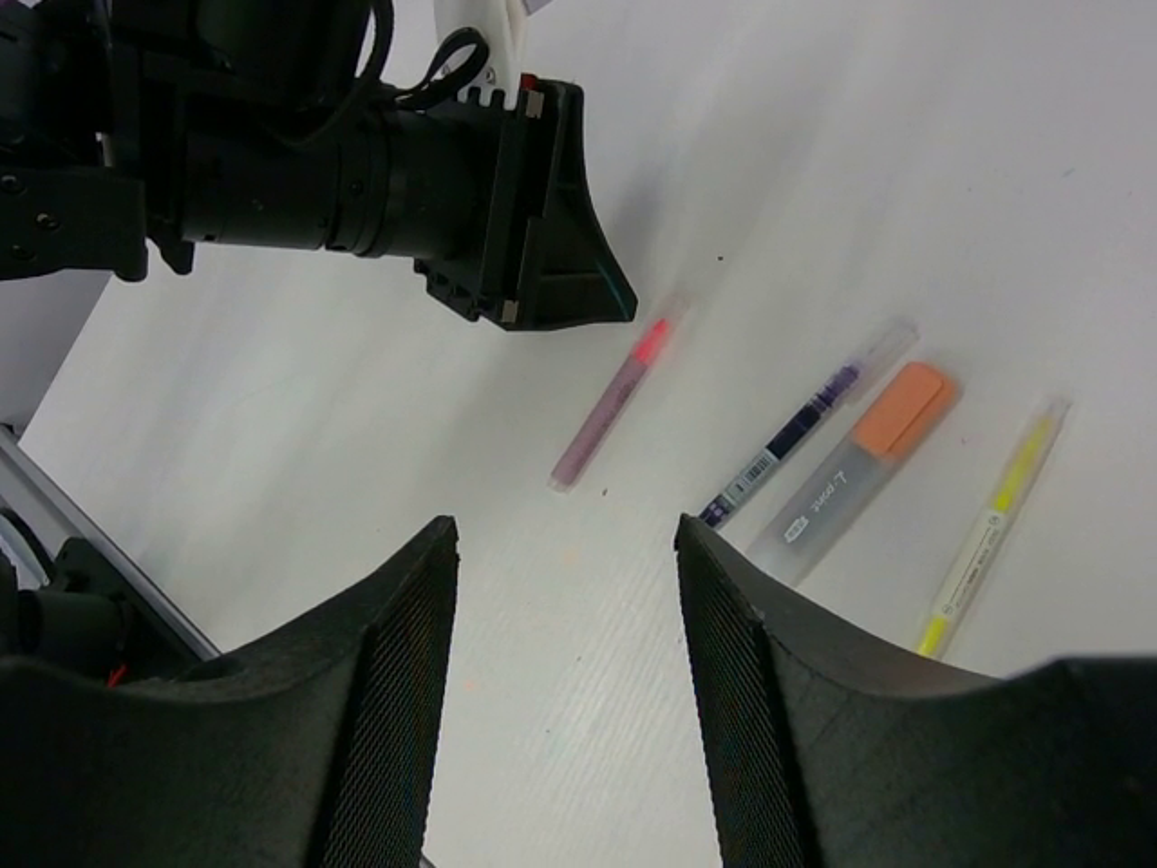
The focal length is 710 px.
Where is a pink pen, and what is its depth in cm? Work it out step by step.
Pixel: (644, 353)
Endpoints: (557, 487), (678, 302)
Size in pixels = sqrt((678 - 557)**2 + (487 - 302)**2) = 221 px
Real size ~ 11.7 cm
Depth = focal length * real size / size in pixels = 710 * 11.7 / 221 = 37.6 cm
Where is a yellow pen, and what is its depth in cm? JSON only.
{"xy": [1025, 462], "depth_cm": 28.6}
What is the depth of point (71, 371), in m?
0.62
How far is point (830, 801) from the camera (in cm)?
6.3
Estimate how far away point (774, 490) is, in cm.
32.8
